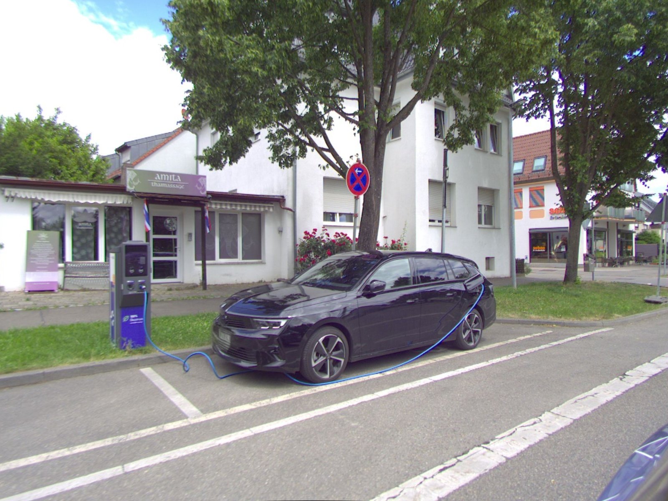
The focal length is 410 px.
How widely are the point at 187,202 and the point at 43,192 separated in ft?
11.4

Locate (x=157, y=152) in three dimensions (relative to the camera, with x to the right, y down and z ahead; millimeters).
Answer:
(-11652, -6221, 26787)

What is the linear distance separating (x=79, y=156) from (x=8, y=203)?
10.4 metres

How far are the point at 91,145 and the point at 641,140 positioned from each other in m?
23.9

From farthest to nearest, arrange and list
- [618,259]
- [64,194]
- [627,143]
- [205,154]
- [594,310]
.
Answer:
[618,259] → [627,143] → [64,194] → [594,310] → [205,154]

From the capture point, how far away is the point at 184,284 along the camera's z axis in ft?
38.5

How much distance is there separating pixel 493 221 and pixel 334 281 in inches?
578

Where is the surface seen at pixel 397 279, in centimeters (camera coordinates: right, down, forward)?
(98, 43, 652)

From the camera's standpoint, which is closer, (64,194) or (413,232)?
(64,194)

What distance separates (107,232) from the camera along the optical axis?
11.3 metres

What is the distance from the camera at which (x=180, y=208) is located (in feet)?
40.3

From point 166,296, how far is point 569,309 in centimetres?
929

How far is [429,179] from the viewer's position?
15.9 metres

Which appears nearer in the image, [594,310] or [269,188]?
[594,310]

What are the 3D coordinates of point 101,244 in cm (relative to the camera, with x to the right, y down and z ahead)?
(-644, -17, 1120)

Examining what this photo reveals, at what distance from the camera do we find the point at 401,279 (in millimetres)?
6240

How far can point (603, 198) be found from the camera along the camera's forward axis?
15.4m

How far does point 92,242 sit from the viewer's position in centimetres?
1113

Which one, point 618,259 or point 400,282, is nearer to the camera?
point 400,282

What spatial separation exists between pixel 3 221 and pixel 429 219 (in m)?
13.1

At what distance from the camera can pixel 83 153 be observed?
19185mm

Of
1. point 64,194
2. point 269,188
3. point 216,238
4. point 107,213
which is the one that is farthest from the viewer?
point 269,188

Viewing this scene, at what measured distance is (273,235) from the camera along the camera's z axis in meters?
14.2
